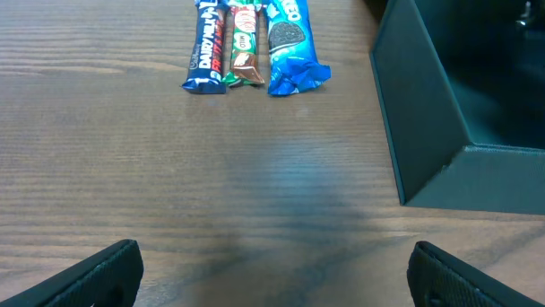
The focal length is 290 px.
4 inches — is the spot at [82, 225] closer than that to the camera? True or false? Answer: false
Find the depth of the spot at [146, 87]. Report lengths in inches. Answer: 10.8 inches
Estimate the extra distance from the camera to the spot at [442, 30] compared with the spot at [9, 168]. Report lengths in inches. Answer: 2.4 inches
Range to the spot at [215, 127]? Report lengths in inches. Answer: 9.9 inches
Along the viewing direction, how far away is the spot at [53, 181]? Report lengths in inches. Answer: 8.6 inches
What distance is the spot at [307, 57] from the camera at? Report lengths in inches. Answer: 9.7 inches
Kindly provide the distance between the spot at [82, 225] and the spot at [307, 57]. Report lengths in inches. Answer: 8.4 inches
